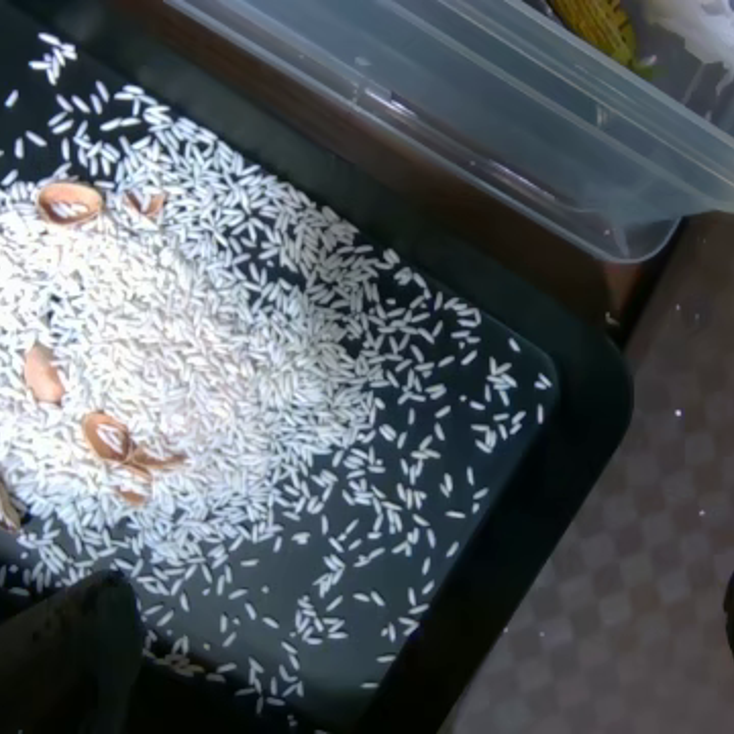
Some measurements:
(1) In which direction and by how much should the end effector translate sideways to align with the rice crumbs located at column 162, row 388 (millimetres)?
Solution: 90mm left.
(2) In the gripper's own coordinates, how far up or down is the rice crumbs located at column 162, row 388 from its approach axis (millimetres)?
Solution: 32mm down.
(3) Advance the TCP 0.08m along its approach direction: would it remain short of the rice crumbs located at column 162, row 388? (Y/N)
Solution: Y
